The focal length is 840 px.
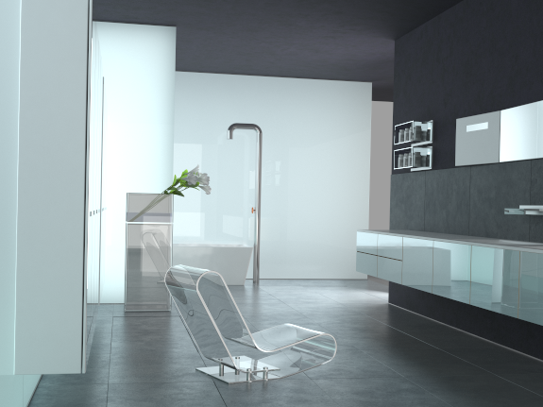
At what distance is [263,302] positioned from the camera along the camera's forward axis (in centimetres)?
1181

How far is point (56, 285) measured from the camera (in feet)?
16.2

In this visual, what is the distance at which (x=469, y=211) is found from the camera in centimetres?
921

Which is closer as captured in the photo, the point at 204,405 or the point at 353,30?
the point at 204,405

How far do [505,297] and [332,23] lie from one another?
5451 mm

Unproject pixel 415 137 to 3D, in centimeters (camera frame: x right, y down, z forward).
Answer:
(179, -83, 1040)

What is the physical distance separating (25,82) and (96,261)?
90.6 inches

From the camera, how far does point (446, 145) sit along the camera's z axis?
9.99 metres

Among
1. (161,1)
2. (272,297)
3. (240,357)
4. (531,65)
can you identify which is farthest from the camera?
(272,297)

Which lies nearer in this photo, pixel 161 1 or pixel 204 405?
pixel 204 405

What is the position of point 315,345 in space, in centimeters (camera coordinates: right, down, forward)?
(38, 120, 708)

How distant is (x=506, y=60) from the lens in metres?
8.45

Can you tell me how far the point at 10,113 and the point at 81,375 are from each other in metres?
2.78

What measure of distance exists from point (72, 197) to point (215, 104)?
10.6m

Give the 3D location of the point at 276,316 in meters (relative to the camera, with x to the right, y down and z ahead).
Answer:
(0.06, 1.40, 10.33)

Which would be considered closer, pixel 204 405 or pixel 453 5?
pixel 204 405

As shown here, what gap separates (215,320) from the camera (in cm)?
694

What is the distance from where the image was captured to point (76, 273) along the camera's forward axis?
4944mm

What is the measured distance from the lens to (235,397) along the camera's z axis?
5.95 meters

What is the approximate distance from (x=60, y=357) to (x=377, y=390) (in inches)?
96.6

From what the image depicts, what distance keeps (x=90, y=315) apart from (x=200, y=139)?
32.9 feet

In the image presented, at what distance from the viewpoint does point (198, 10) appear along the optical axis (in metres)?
10.6

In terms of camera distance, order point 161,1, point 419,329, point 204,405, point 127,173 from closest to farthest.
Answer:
1. point 204,405
2. point 419,329
3. point 161,1
4. point 127,173
